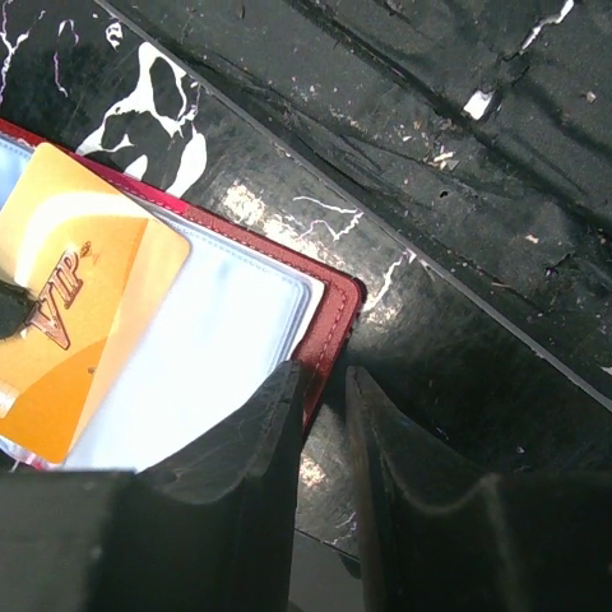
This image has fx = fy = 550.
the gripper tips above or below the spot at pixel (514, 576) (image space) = above
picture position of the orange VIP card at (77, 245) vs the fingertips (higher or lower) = higher
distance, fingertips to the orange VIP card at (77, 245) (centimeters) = 8.2
